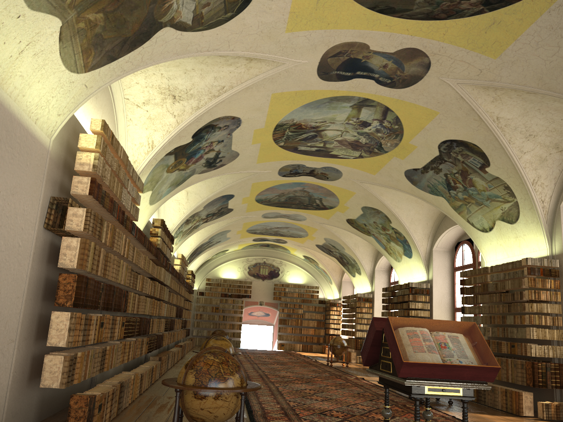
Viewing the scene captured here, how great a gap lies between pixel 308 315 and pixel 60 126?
3053 centimetres

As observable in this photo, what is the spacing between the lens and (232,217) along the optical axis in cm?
2483

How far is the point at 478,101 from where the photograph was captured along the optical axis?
11.2m

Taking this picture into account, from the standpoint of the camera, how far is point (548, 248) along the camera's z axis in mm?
12846

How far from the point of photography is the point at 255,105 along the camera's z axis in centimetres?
1212

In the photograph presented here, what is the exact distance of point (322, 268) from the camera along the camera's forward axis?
36.3 meters

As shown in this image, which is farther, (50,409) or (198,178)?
(198,178)

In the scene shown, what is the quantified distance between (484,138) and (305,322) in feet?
84.3

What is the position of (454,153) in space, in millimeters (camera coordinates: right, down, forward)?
(4836, -1889, 13589)

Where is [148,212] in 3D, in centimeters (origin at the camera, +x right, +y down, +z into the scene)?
(-396, -25, 1452)

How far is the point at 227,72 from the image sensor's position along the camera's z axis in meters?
10.5

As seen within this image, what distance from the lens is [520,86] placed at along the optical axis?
10.1 meters

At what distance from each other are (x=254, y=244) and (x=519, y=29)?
28193mm

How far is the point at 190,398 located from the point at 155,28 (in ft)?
17.7

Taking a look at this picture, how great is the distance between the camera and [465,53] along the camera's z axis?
32.2ft

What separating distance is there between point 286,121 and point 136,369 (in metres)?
7.58

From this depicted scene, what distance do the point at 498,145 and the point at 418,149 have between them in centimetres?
259

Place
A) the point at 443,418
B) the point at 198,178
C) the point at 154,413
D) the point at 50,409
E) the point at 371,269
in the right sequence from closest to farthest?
the point at 50,409 → the point at 154,413 → the point at 443,418 → the point at 198,178 → the point at 371,269

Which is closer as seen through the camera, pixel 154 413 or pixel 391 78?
pixel 154 413

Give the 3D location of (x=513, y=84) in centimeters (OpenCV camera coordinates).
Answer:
(483, -284, 1014)

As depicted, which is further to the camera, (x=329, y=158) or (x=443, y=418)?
(x=329, y=158)

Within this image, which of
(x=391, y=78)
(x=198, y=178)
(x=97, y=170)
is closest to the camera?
(x=97, y=170)

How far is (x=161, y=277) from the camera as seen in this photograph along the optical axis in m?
16.3
